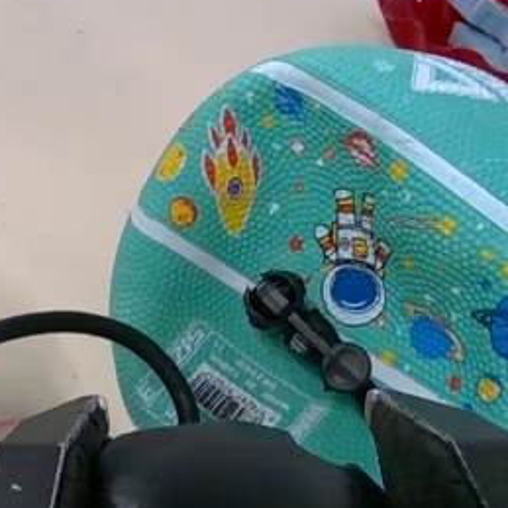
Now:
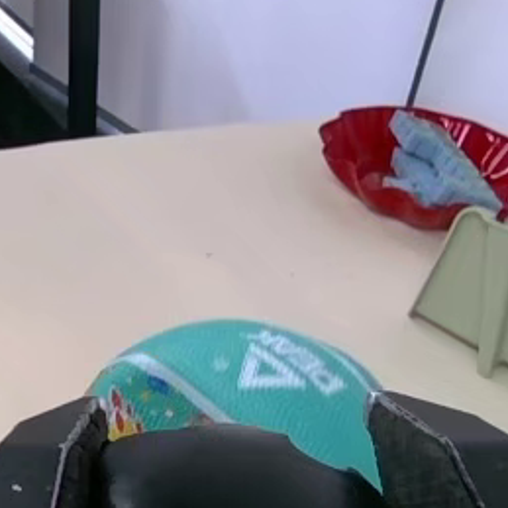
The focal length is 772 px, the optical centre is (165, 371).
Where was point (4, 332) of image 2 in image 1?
[24, 161]
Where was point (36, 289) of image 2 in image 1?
[60, 123]
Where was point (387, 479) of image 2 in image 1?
on the gripper
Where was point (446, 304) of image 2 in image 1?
out of view
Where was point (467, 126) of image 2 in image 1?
out of view
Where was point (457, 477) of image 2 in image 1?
on the gripper
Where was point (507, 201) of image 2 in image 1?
out of view
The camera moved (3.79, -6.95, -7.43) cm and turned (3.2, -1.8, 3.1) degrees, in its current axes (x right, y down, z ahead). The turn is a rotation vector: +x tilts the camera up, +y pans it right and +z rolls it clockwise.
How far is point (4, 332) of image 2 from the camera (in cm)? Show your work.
Match in image 1: (24, 161)
Lens distortion: small
Without the rotation = (24, 161) rotated by (-3.2, 1.8, -3.1) degrees = (41, 215)
Parallax in y = 215 - 332 = -117 px
Pixels from centre = 215 - 371 = -156 px
Depth = (focal length * move down - pixels from centre * move ahead) / parallax = (772 * (-6.95) - (-156) * (-7.43)) / (-117) = (-5365.4 - 1159.08) / (-117) = -6524.48 / (-117) = 55.8 cm
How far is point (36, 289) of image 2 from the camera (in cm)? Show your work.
Match in image 1: (60, 123)
Lens distortion: small
Without the rotation = (60, 123) rotated by (-3.2, 1.8, -3.1) degrees = (74, 176)
Parallax in y = 176 - 289 = -113 px
Pixels from centre = 176 - 371 = -195 px
Depth = (focal length * move down - pixels from centre * move ahead) / parallax = (772 * (-6.95) - (-195) * (-7.43)) / (-113) = (-5365.4 - 1448.85) / (-113) = -6814.25 / (-113) = 60.3 cm
